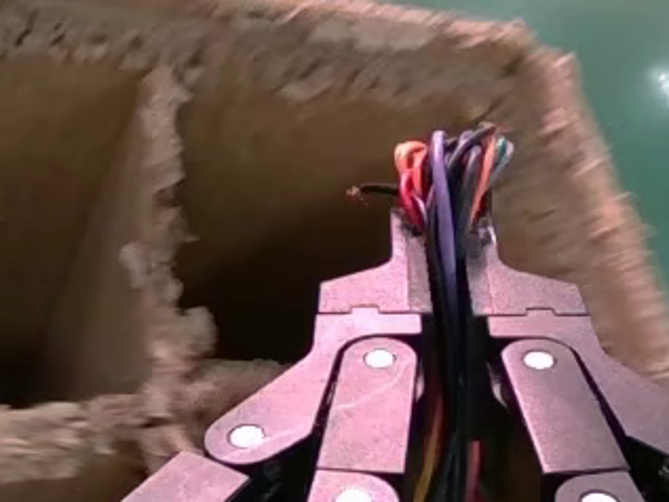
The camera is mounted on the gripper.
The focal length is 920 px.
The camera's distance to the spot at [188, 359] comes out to 0.17 m.
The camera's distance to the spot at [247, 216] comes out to 0.25 m.
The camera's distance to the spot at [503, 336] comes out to 0.12 m.
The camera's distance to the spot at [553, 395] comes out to 0.11 m.
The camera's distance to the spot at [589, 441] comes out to 0.10 m.
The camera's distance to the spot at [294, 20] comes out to 0.20 m.
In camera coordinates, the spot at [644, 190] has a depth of 1.94 m.
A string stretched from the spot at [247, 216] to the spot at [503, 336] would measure 0.14 m.
